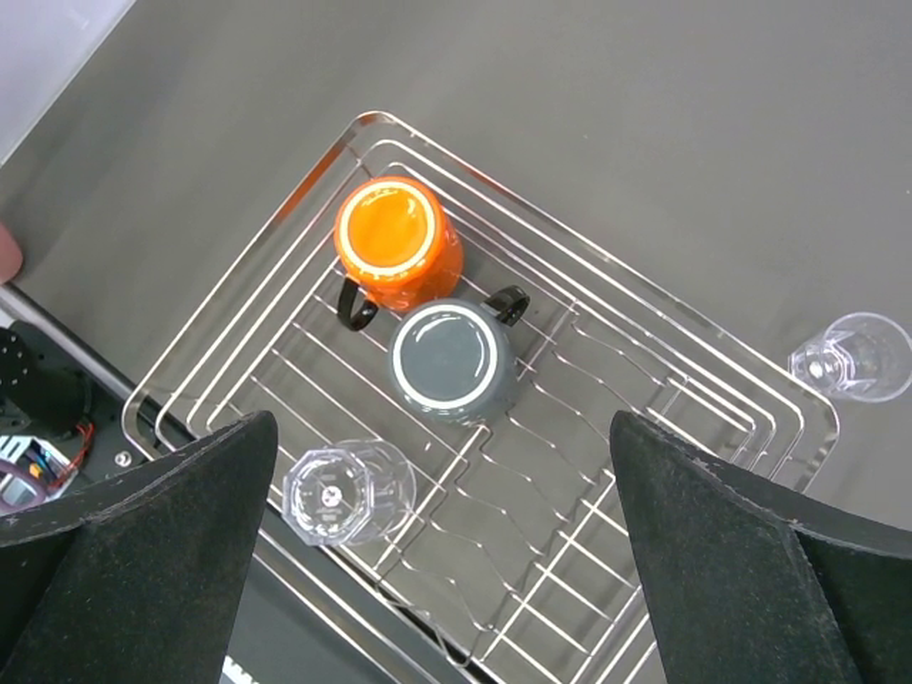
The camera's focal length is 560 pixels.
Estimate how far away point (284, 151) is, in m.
0.547
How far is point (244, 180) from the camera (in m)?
0.547
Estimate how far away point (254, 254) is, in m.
0.532
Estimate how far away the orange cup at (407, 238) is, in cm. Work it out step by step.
True size ≈ 8.2 cm
Opposite edges: (342, 263), (449, 223)
Size in pixels = √((449 - 342)² + (263 - 223)²) = 114 px
Depth = focal length · true size / size in pixels = 560 · 8.2 / 114 = 40.3 cm
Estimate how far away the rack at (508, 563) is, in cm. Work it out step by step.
True size ≈ 35.0 cm
Opposite edges: (369, 586), (602, 250)
Size in pixels = √((602 - 369)² + (586 - 250)²) = 409 px
Depth = focal length · true size / size in pixels = 560 · 35.0 / 409 = 47.9 cm
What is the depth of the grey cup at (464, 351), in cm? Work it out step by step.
True size ≈ 8.6 cm
Opposite edges: (391, 342), (515, 358)
Size in pixels = √((515 - 391)² + (358 - 342)²) = 125 px
Depth = focal length · true size / size in pixels = 560 · 8.6 / 125 = 38.5 cm
